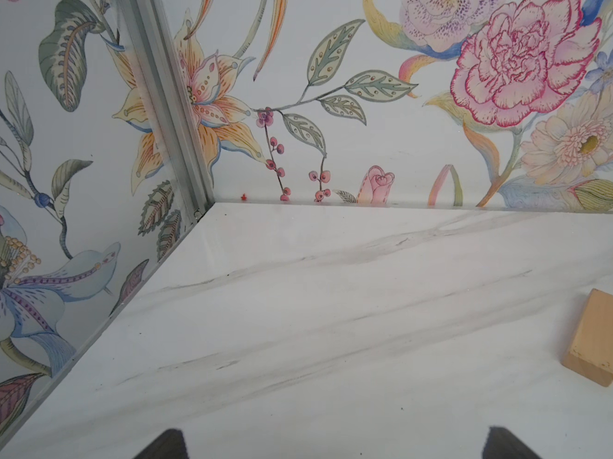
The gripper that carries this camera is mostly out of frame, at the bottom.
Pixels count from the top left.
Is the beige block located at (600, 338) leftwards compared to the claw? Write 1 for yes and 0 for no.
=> 0
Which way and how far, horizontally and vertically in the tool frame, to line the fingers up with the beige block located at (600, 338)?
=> 19.7 cm right, 5.9 cm down
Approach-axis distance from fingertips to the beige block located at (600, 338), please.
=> 12.4 cm
